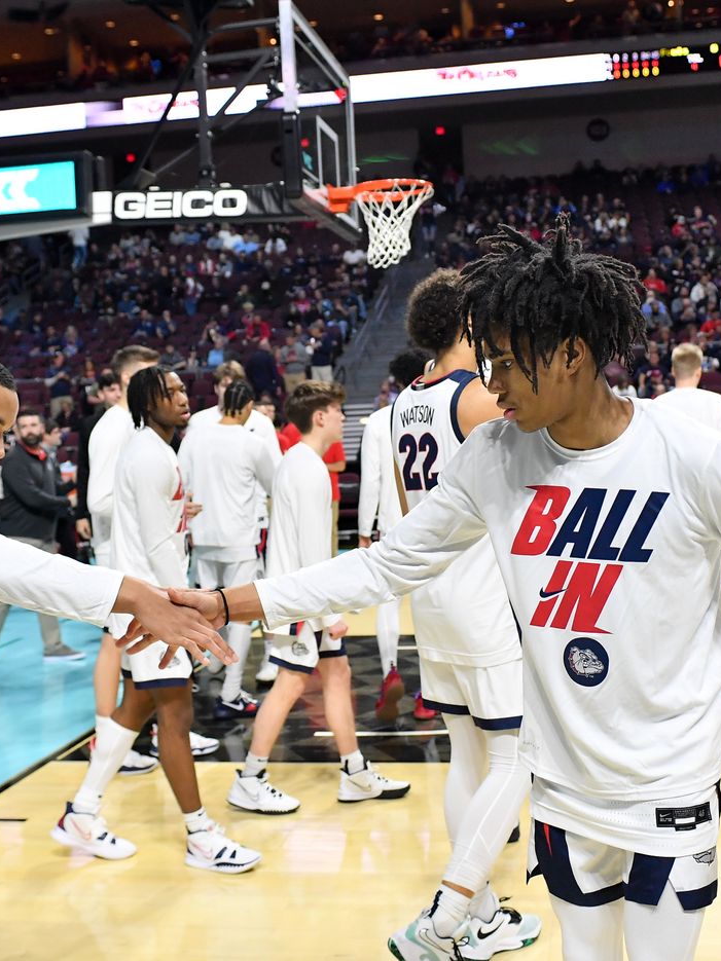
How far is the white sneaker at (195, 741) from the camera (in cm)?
583.6
